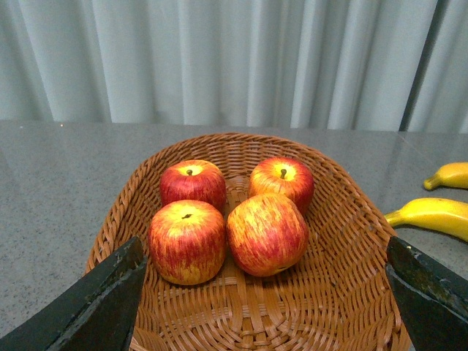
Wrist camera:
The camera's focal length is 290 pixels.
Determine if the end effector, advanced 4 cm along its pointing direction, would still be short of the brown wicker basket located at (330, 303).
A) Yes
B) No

A

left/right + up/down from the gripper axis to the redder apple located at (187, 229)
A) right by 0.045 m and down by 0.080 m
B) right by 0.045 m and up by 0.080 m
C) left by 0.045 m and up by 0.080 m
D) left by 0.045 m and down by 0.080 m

D

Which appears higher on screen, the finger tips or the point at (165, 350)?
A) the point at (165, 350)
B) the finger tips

B

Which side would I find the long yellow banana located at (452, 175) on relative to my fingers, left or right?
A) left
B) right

B

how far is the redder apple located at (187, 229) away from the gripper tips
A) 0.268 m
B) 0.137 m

B

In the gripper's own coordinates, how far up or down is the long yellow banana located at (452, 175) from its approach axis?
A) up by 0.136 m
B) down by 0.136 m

B

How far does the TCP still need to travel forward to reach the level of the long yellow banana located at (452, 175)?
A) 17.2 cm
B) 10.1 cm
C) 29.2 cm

C

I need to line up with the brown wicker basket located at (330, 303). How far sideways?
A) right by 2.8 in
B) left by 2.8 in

A

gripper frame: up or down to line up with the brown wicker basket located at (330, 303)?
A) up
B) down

B

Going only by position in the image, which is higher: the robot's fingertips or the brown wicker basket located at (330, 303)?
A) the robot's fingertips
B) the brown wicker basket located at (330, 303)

A

